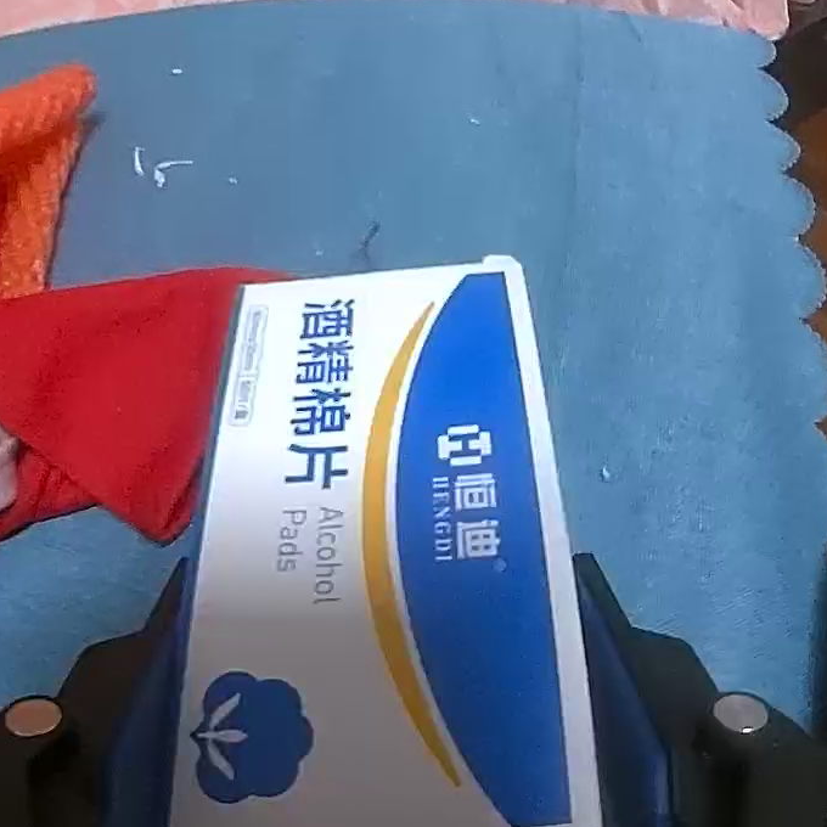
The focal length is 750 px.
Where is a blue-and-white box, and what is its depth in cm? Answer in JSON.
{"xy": [381, 654], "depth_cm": 9.1}
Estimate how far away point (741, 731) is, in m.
0.071
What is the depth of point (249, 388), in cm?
12.4
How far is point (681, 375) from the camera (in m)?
0.178
